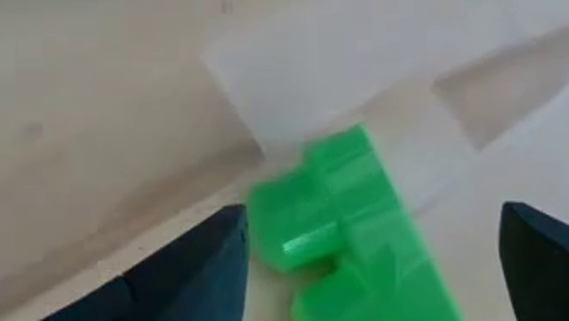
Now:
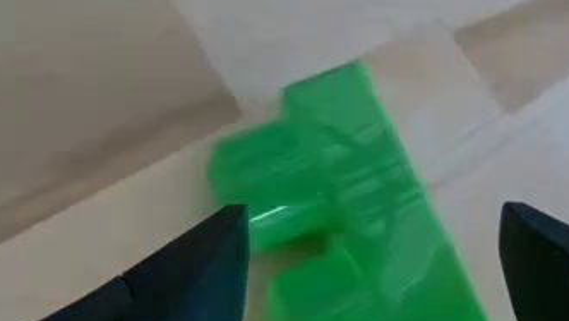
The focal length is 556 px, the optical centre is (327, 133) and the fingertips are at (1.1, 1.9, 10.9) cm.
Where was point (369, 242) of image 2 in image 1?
[369, 259]
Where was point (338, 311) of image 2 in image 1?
[348, 315]
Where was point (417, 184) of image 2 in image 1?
[405, 212]
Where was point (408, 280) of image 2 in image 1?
[400, 288]
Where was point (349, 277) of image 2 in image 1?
[355, 288]
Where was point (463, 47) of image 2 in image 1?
[439, 96]
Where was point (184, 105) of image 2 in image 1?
[217, 151]
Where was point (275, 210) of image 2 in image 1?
[298, 238]
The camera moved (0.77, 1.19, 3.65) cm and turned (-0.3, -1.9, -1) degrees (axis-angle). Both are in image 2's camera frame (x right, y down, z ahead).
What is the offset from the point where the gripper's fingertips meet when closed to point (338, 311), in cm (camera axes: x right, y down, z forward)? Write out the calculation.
Match in image 1: (348, 315)
Lens distortion: small
Corrected for the turn = (348, 315) rotated by (0.3, 1.9, 1) degrees = (363, 313)
Parallax in x = 363 - 338 = 25 px
Pixels from centre = 363 - 327 = 36 px
Depth = (focal length · move right - pixels from centre · move ahead) / parallax = (556 · 0.77 - 36 · 3.65) / 25 = (428.12 - 131.4) / 25 = 296.72 / 25 = 11.9 cm
Right of the camera = (x - centre x) · depth / focal length = (338 - 327) · 11.9 / 556 = 0.2 cm
Down from the camera = (y - centre y) · depth / focal length = (311 - 133) · 11.9 / 556 = 3.8 cm
Offset = (right, down, depth) - fingertips = (0.2, 3.8, 11.9) - (1.1, 1.9, 10.9) = (-0.9, 1.9, 1.0) cm
Between the fingers? no
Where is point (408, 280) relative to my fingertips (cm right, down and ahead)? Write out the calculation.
Match in image 1: (400, 288)
Lens distortion: small
Corrected for the turn = (400, 288) rotated by (0.3, 1.9, 1) degrees = (416, 287)
Parallax in x = 416 - 408 = 8 px, too small to triangulate
Depth ≈ 11.1 cm
Right of the camera = (x - centre x) · depth / focal length = (408 - 327) · 11.1 / 556 = 1.6 cm
Down from the camera = (y - centre y) · depth / focal length = (280 - 133) · 11.1 / 556 = 2.9 cm
Offset = (right, down, depth) - fingertips = (1.6, 2.9, 11.1) - (1.1, 1.9, 10.9) = (0.5, 1.0, 0.2) cm
Between the fingers? maybe
